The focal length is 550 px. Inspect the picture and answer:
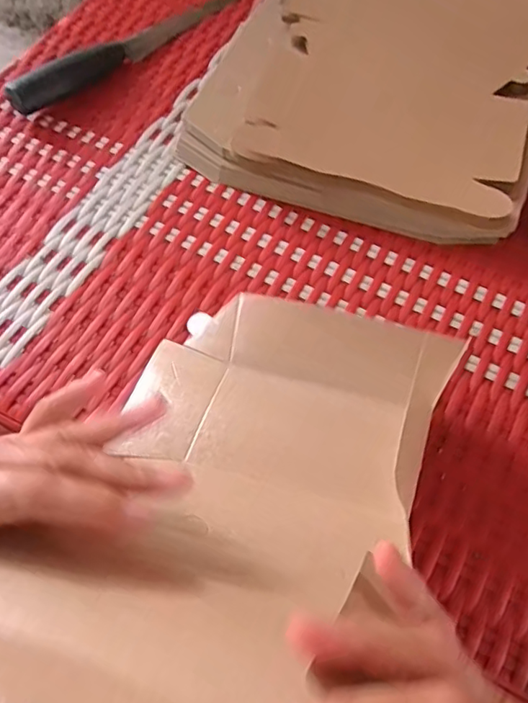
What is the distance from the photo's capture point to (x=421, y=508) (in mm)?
301

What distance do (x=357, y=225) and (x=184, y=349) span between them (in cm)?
16.5

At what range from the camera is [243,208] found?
0.42 metres

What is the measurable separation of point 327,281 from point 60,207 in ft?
0.66

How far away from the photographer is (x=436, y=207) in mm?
399

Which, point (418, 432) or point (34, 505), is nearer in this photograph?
point (34, 505)

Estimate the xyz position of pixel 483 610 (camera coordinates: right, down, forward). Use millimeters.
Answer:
(113, 134, 274)

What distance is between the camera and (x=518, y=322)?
37.8cm

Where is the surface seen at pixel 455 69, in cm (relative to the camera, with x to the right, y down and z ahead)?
(14.8, -21.7, 46.5)

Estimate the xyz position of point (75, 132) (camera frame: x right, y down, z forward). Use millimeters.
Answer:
(-152, -173, 453)

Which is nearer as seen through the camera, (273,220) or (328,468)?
(328,468)

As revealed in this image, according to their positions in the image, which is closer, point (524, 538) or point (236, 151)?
point (524, 538)

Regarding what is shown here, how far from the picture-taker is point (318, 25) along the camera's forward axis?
48.9 cm

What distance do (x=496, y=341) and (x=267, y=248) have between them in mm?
166

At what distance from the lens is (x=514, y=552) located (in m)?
0.29

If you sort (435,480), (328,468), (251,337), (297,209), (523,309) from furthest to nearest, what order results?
(297,209) > (523,309) > (251,337) > (435,480) > (328,468)

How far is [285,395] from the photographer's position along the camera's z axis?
0.32m

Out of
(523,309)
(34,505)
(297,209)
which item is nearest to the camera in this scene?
(34,505)

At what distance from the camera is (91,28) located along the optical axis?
1.720 ft

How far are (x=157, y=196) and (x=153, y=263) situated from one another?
0.06 m

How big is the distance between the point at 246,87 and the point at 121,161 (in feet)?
0.38

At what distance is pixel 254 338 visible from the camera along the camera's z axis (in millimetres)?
343

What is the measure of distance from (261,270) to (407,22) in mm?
265
